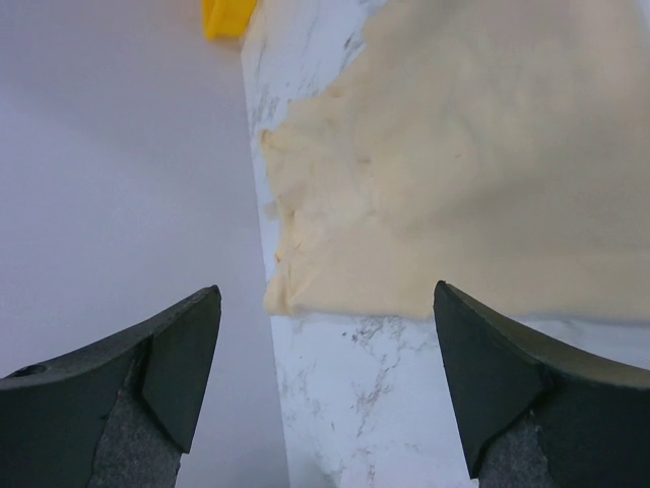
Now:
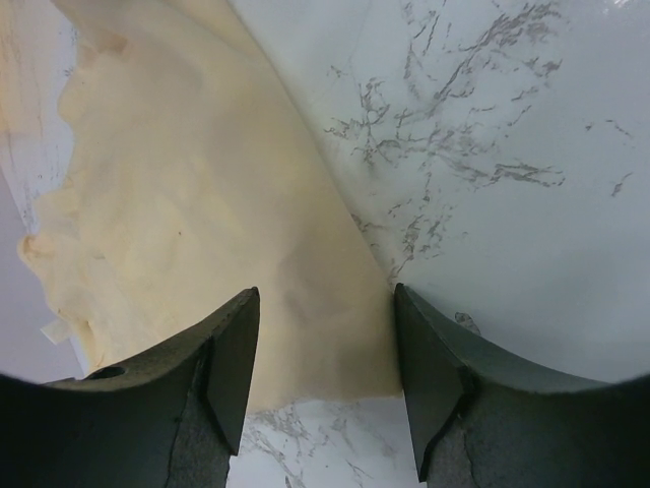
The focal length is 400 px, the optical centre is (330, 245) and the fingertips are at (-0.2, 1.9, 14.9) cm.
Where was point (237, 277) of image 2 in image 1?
[504, 200]
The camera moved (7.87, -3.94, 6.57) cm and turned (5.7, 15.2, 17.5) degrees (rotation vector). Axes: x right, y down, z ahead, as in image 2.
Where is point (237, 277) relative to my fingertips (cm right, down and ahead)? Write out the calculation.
In image 1: (504, 200)
Lens distortion: small
With the camera's turn undone = (504, 200) rotated by (-5.7, -15.2, -17.5) degrees = (375, 211)
Shift in x = 375 - 237 = 138 px
Pixels from centre = 375 - 330 = 45 px
Depth = (focal length * move right - pixels from centre * move ahead) / shift = (400 * 7.87 - 45 * 6.57) / 138 = (3148 - 295.65) / 138 = 2852.35 / 138 = 20.7 cm
Right of the camera = (x - centre x) * depth / focal length = (237 - 330) * 20.7 / 400 = -4.8 cm
Down from the camera = (y - centre y) * depth / focal length = (277 - 245) * 20.7 / 400 = 1.7 cm
From the fingertips = (right, down, depth) - fingertips = (-4.8, 1.7, 20.7) - (-0.2, 1.9, 14.9) = (-4.6, -0.2, 5.8) cm
Between the fingers? no
